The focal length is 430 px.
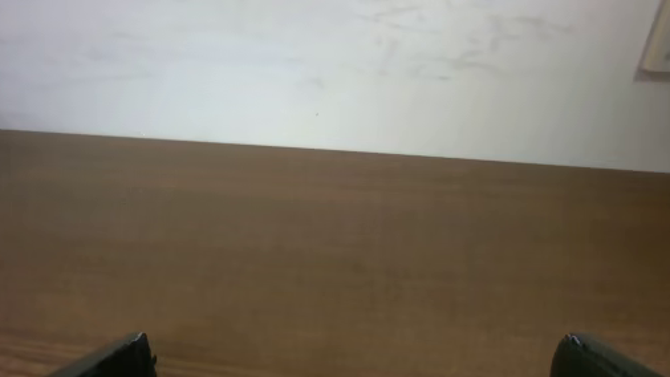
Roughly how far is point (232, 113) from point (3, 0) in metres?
0.327

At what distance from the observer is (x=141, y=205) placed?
491 millimetres

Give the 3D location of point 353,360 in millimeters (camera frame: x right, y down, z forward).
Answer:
(14, 122, 304)

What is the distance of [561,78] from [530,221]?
0.214 metres

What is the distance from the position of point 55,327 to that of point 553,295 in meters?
0.404

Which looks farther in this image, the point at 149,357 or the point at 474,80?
the point at 474,80

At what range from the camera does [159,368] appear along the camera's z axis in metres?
0.297

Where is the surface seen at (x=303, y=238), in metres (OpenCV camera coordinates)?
(-0.031, 0.050, 0.437)

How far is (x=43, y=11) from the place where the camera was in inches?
23.19

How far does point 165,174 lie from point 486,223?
398mm

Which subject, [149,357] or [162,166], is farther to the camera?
[162,166]

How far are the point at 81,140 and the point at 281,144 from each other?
298mm

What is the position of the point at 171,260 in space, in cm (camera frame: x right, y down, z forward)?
(-15.0, 6.7, 40.3)

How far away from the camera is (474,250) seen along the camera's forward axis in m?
0.424

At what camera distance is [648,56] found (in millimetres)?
520

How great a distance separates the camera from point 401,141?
0.620 metres

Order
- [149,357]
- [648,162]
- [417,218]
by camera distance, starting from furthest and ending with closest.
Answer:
[648,162], [417,218], [149,357]

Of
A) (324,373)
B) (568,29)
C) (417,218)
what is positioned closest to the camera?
(324,373)

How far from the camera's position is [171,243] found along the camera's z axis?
1.401 ft

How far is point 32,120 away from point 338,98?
0.469 m

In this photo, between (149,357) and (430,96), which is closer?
(149,357)

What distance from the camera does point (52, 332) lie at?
0.324 m

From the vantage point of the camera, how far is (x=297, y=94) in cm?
60.5
